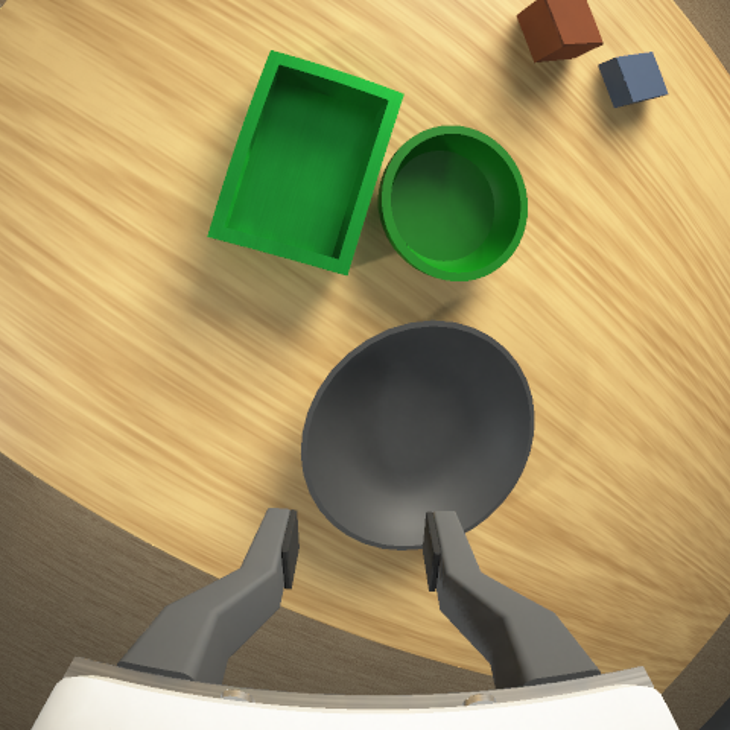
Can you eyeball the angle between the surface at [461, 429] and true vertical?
88 deg

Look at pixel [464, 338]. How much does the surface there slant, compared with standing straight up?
37 deg

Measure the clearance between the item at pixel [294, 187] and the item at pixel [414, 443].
3.2 cm

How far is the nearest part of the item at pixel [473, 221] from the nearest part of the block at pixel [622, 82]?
10.9 cm

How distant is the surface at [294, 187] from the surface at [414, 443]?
16.0 cm

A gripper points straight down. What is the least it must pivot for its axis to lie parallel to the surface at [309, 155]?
90 deg

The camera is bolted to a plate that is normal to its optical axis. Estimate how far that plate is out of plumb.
72 deg

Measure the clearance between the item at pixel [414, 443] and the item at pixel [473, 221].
2.2 cm

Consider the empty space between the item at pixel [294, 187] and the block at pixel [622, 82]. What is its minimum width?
15.7 cm

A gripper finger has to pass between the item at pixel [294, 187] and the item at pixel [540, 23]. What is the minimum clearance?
10.4 cm

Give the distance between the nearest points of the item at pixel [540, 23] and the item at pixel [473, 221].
7.5 cm

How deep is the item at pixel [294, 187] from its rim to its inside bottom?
2.3 cm

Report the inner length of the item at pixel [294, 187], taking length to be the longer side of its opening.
8.3 cm

